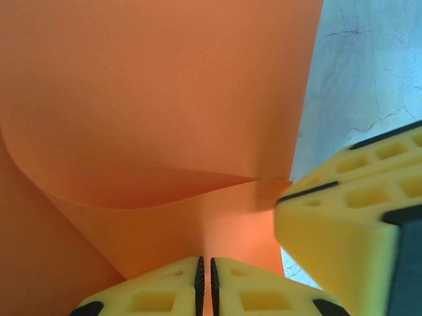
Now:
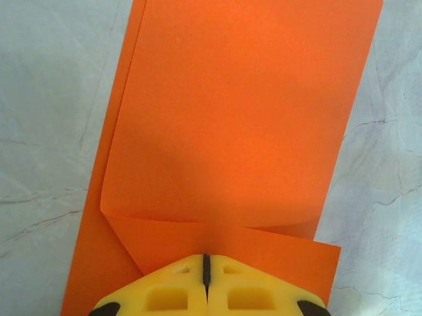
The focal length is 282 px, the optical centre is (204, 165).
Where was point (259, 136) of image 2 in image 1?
[201, 44]
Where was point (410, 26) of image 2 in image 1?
out of view
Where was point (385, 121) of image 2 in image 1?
[357, 32]
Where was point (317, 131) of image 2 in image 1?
[277, 42]
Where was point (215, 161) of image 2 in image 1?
[145, 77]
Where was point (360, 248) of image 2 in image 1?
hidden
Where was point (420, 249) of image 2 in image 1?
hidden
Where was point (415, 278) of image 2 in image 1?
hidden
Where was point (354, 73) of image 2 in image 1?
out of view
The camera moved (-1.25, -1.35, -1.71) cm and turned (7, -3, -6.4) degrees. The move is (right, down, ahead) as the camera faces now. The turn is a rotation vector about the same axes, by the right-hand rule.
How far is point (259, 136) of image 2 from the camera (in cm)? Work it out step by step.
Match in image 1: (201, 44)
Lens distortion: small
Without the rotation = (201, 44) rotated by (-7, 3, 6.4) degrees = (227, 84)
Parallax in y = 84 - 136 = -52 px
Pixels from centre = 84 - 165 = -81 px
Depth = (focal length * move down - pixels from centre * move ahead) / parallax = (282 * (-1.35) - (-81) * (-1.71)) / (-52) = (-380.7 - 138.51) / (-52) = -519.21 / (-52) = 10.0 cm
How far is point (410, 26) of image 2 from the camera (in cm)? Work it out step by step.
Match in image 1: out of view, so can't triangulate
Estimated depth: about 14.2 cm
